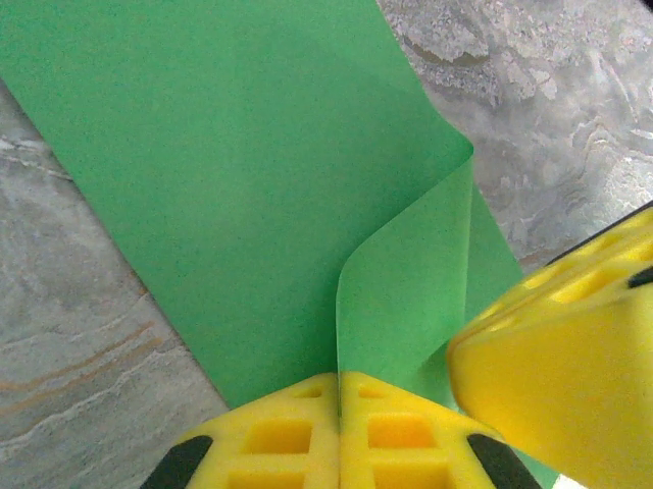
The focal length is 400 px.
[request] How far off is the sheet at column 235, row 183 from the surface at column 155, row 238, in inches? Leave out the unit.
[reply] 0.8
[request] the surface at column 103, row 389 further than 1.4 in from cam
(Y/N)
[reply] Y.
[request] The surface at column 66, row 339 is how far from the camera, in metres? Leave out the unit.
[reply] 0.072
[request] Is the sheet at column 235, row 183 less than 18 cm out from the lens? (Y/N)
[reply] Y.
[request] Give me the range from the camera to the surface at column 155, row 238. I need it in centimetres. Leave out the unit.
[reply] 8.2
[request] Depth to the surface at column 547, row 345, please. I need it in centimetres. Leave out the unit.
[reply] 6.3
